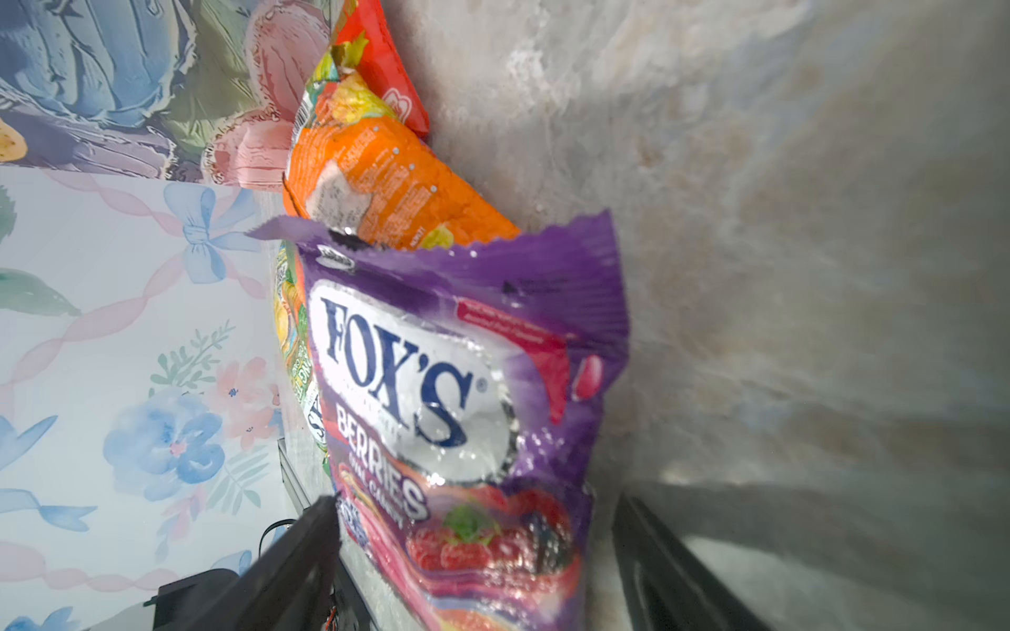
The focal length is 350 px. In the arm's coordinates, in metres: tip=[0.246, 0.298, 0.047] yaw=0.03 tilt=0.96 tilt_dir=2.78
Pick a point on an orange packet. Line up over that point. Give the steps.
Orange packet: pixel (382, 185)
Going straight down, the gripper lands at: (473, 518)
Gap right in the image ~ -0.054 m
Gap up in the image ~ 0.088 m
Image right, in the arm's axes = (cos(yaw), sin(yaw)) = (cos(0.03), sin(0.03)) = (1.000, 0.030)
Image up, in the arm's axes = (-sin(yaw), cos(yaw)) = (-0.030, 1.000)
Move = gap right * image right + gap up * image up = -0.054 * (1.000, 0.030) + 0.088 * (-0.030, 1.000) = (-0.057, 0.086) m
New position = tip + move = (0.246, 0.298) + (-0.057, 0.086) = (0.189, 0.384) m
Distance to move = sqrt((-0.057)**2 + 0.086**2) = 0.103 m
Already lined up (within 0.02 m)? 0.103 >= 0.02, so no
